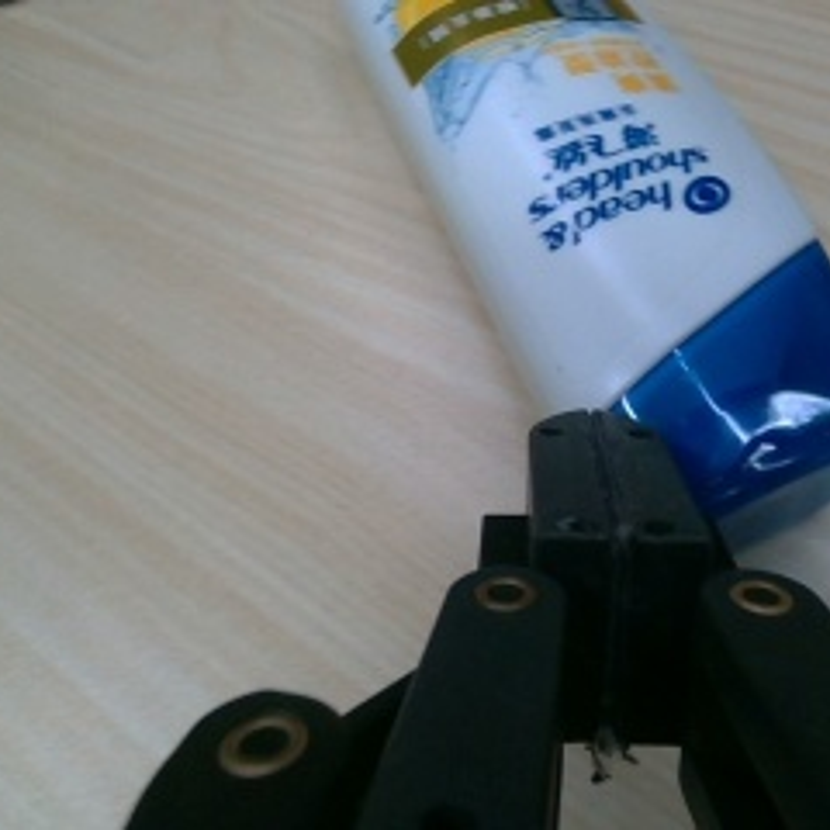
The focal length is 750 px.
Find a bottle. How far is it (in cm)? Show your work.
Location: (634, 233)
Endpoints: (485, 303), (766, 160)
Size in the image = sqrt((766 - 485)**2 + (303 - 160)**2) = 315 px
Real size ~ 5.4 cm
Depth = focal length * real size / size in the image = 750 * 5.4 / 315 = 12.9 cm
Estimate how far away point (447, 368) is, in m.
0.152
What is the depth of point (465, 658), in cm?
6.2
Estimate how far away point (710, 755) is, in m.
0.069
